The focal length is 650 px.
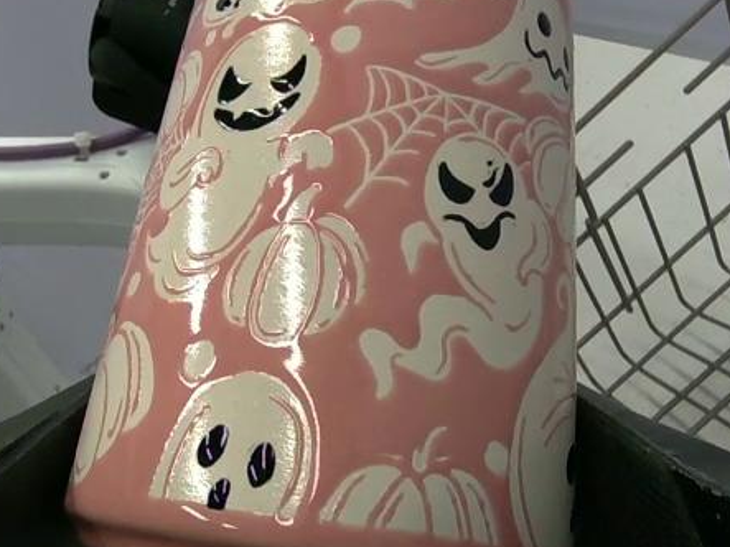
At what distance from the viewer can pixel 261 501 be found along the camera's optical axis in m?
0.078

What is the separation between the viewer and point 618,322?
1.752 ft

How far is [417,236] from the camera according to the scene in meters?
0.093

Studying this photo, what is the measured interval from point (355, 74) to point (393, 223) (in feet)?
0.086

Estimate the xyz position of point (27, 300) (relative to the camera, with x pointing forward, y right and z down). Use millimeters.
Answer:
(839, -451, 36)

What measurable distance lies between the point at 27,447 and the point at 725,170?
0.612 m

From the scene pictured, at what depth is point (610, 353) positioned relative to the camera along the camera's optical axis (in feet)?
1.711

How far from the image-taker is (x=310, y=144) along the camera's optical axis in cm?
9.7

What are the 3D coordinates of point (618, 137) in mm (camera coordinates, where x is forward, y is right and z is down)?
(663, 255, -137)

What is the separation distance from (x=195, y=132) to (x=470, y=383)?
6.0cm

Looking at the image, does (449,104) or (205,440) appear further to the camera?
(449,104)

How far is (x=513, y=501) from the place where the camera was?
0.087 meters

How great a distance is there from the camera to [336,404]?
0.083m

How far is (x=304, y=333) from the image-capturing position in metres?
0.086

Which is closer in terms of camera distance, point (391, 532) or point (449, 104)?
point (391, 532)

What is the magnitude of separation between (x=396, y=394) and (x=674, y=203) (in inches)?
22.32

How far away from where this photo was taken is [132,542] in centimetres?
8.2

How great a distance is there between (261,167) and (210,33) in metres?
0.036

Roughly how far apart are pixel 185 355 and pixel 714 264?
531mm

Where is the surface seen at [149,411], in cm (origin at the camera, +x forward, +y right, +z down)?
(8.7, -2.9, 1.9)
